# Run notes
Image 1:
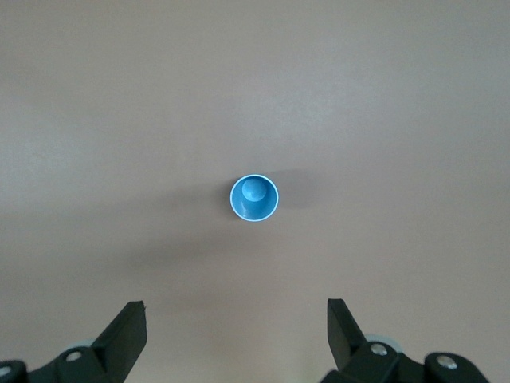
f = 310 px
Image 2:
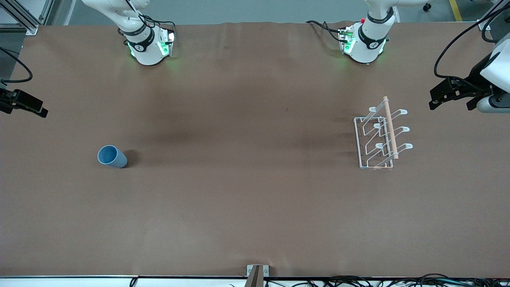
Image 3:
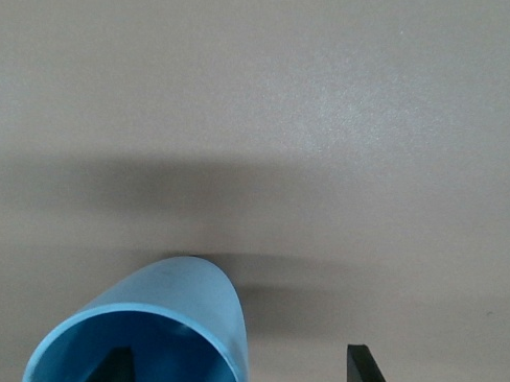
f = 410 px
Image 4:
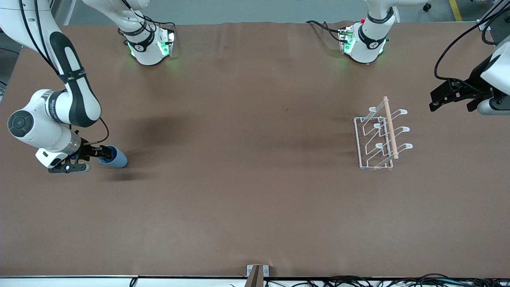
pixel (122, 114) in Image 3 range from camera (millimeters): 225
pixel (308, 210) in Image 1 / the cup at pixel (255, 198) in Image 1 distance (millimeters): 108
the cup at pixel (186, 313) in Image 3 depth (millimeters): 132
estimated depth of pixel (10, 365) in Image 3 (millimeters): 246
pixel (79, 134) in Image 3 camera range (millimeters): 228
